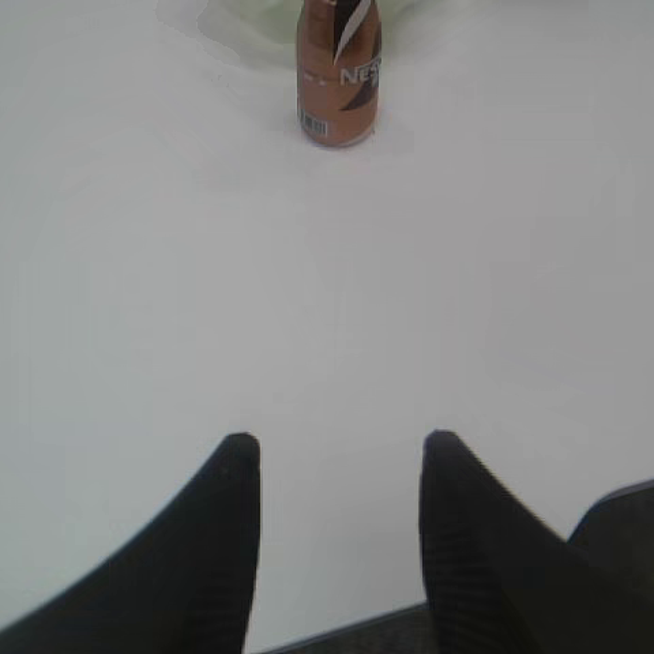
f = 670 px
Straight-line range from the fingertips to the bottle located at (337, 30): 358mm.
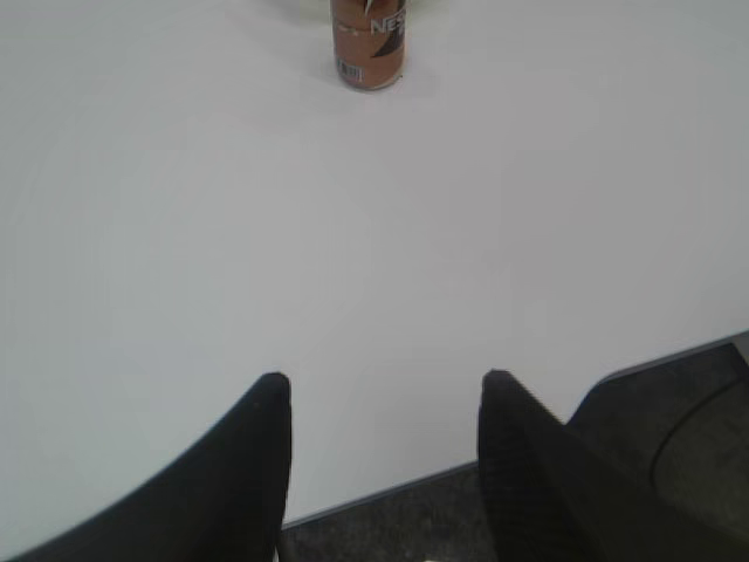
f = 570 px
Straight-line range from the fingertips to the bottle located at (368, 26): 373mm.
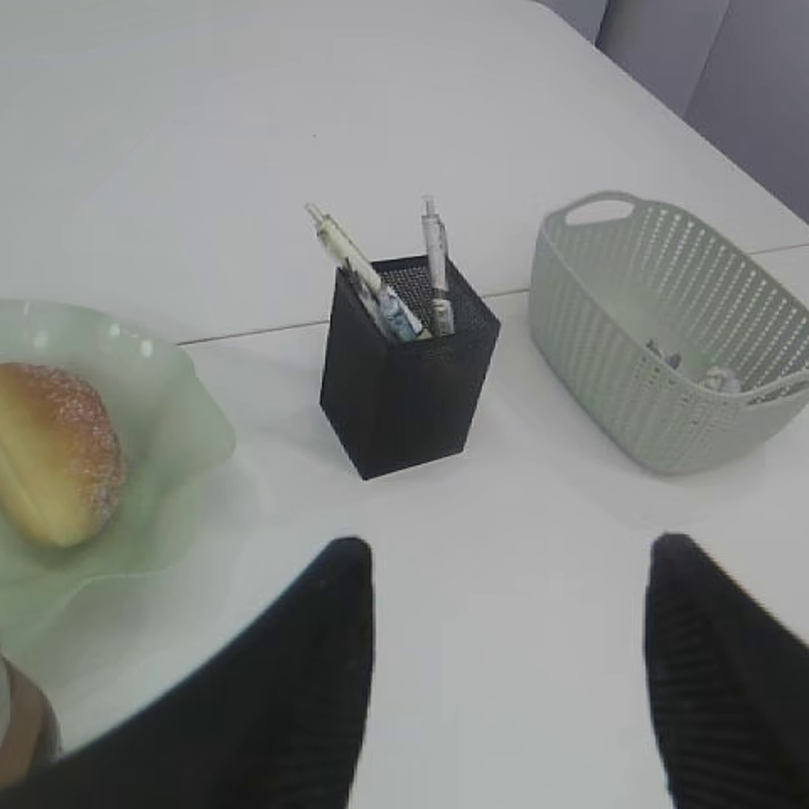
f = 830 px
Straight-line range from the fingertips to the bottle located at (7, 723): 225mm.
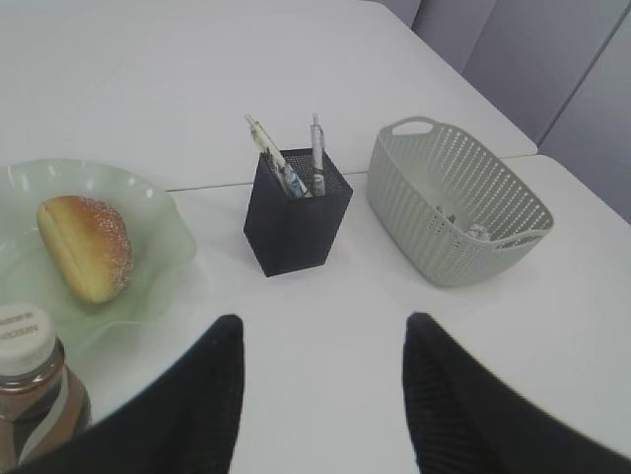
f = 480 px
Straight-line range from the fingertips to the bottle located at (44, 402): 204mm.
